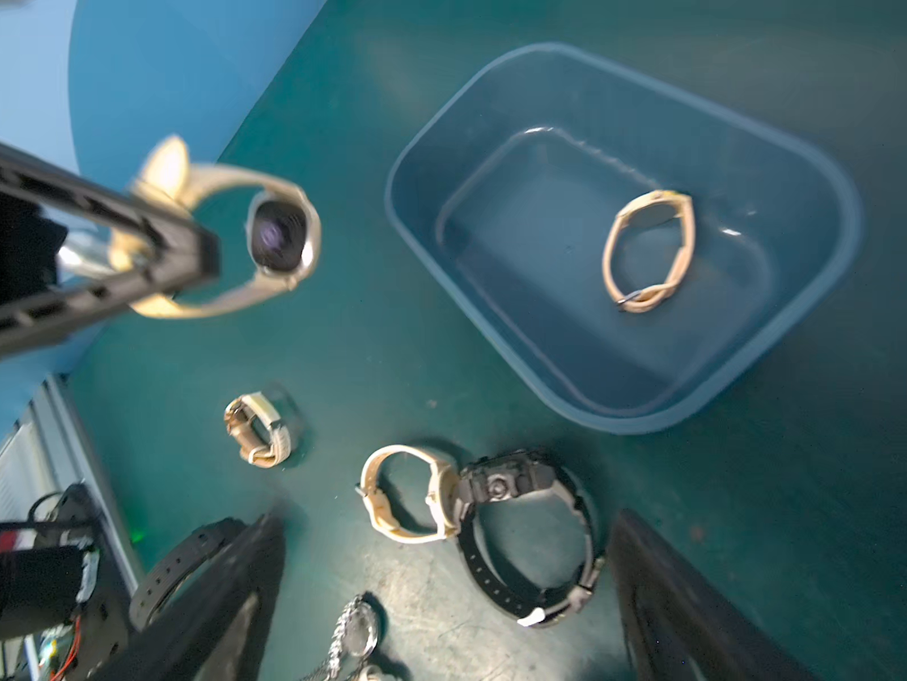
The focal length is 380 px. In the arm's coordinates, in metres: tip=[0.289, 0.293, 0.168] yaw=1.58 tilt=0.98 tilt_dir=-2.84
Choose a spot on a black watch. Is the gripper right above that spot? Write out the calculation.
Black watch: at (512, 490)
Where the gripper would land: (551, 538)
Gap right in the image ≈ -0.010 m
Gap up in the image ≈ 0.021 m
Image right, in the arm's axes = (cos(yaw), sin(yaw)) = (cos(1.58), sin(1.58)) = (-0.009, 1.000)
Image up, in the arm's axes = (-sin(yaw), cos(yaw)) = (-1.000, -0.009)
Move = gap right × image right + gap up × image up = -0.010 × (-0.009, 1.000) + 0.021 × (-1.000, -0.009) = (-0.021, -0.010) m
Goal = tip + move = (0.289, 0.293) + (-0.021, -0.010) = (0.268, 0.283) m
Distance to move = √((-0.021)² + (-0.010)²) = 0.023 m
Lined up (within 0.02 m)? 0.023 ≥ 0.02, so no
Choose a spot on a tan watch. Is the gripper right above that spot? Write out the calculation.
Tan watch: at (653, 253)
Where the gripper would land: (551, 538)
Gap right in the image ≈ 0.087 m
Gap up in the image ≈ 0.155 m
Image right, in the arm's axes = (cos(yaw), sin(yaw)) = (cos(1.58), sin(1.58)) = (-0.009, 1.000)
Image up, in the arm's axes = (-sin(yaw), cos(yaw)) = (-1.000, -0.009)
Move = gap right × image right + gap up × image up = 0.087 × (-0.009, 1.000) + 0.155 × (-1.000, -0.009) = (-0.156, 0.086) m
Goal = tip + move = (0.289, 0.293) + (-0.156, 0.086) = (0.133, 0.379) m
Distance to move = √((-0.156)² + 0.086²) = 0.178 m
Lined up (within 0.02 m)? 0.178 ≥ 0.02, so no
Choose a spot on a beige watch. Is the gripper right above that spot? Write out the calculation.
Beige watch: at (278, 239)
Where the gripper would land: (551, 538)
Gap right in the image ≈ -0.058 m
Gap up in the image ≈ 0.092 m
Image right, in the arm's axes = (cos(yaw), sin(yaw)) = (cos(1.58), sin(1.58)) = (-0.009, 1.000)
Image up, in the arm's axes = (-sin(yaw), cos(yaw)) = (-1.000, -0.009)
Move = gap right × image right + gap up × image up = -0.058 × (-0.009, 1.000) + 0.092 × (-1.000, -0.009) = (-0.091, -0.059) m
Goal = tip + move = (0.289, 0.293) + (-0.091, -0.059) = (0.198, 0.234) m
Distance to move = √((-0.091)² + (-0.059)²) = 0.108 m
Lined up (within 0.02 m)? 0.108 ≥ 0.02, so no
